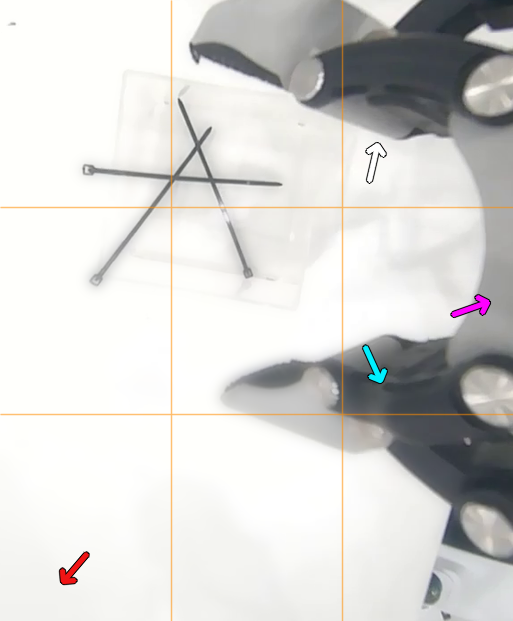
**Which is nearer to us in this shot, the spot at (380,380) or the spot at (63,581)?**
The spot at (380,380).

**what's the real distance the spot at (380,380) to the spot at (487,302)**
2.9 cm.

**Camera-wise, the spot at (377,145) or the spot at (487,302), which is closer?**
The spot at (487,302).

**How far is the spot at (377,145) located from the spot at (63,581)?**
31.9 cm.

